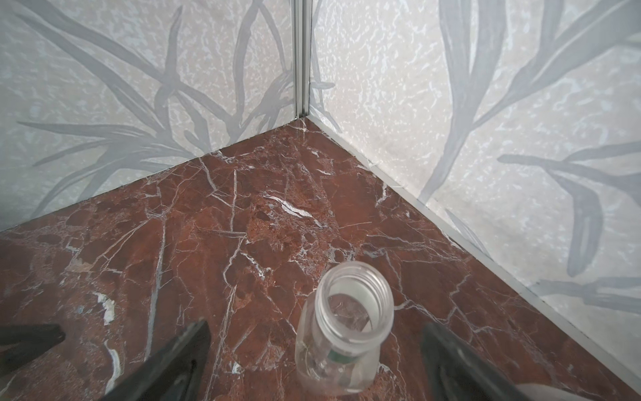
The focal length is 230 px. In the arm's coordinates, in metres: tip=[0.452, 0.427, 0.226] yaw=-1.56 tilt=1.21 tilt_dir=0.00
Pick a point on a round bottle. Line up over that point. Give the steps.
Round bottle: pixel (346, 322)
Going straight down, the gripper lands at: (308, 389)
Offset right in the picture ≈ 0.017 m
Offset up in the picture ≈ 0.010 m
Picture right, in the arm's axes = (cos(yaw), sin(yaw)) = (cos(-1.56), sin(-1.56)) = (0.011, -1.000)
Picture up, in the arm's axes = (-sin(yaw), cos(yaw)) = (1.000, 0.011)
Move = offset right * picture right + offset up * picture up = 0.017 * (0.011, -1.000) + 0.010 * (1.000, 0.011) = (0.010, -0.017) m
Target = tip + move = (0.452, 0.427) + (0.010, -0.017) = (0.462, 0.410) m
Distance to move = sqrt(0.010^2 + (-0.017)^2) = 0.01972 m
Lined up already (within 0.02 m)? 0.01972 < 0.02, so yes
